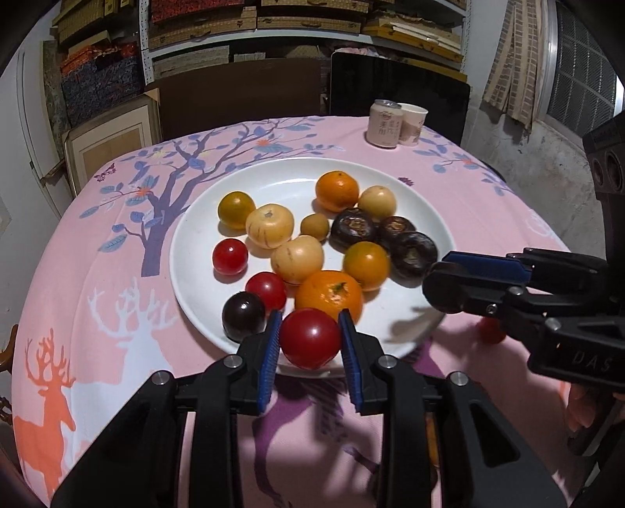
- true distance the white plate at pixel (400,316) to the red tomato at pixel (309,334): 0.100 meters
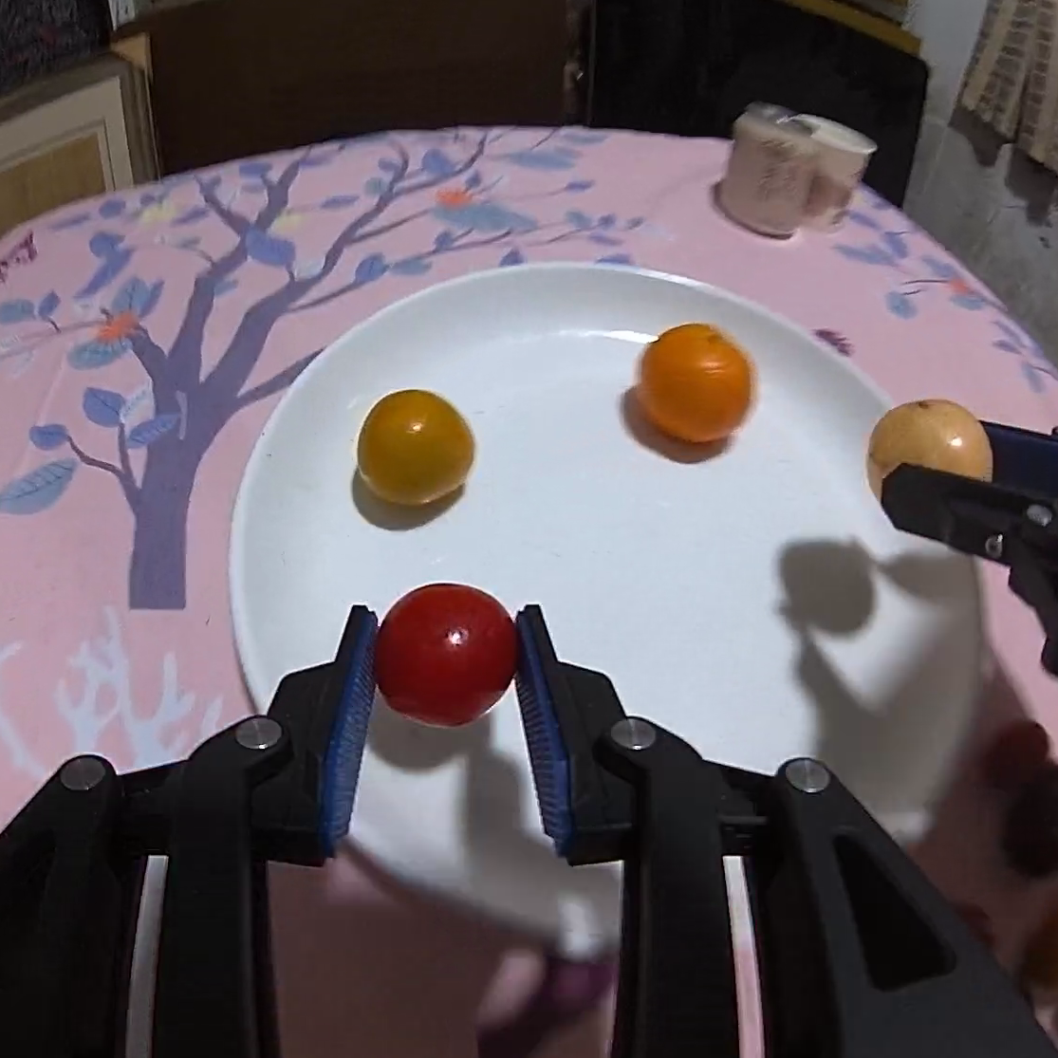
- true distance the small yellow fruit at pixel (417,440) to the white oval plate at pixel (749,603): 0.124 meters
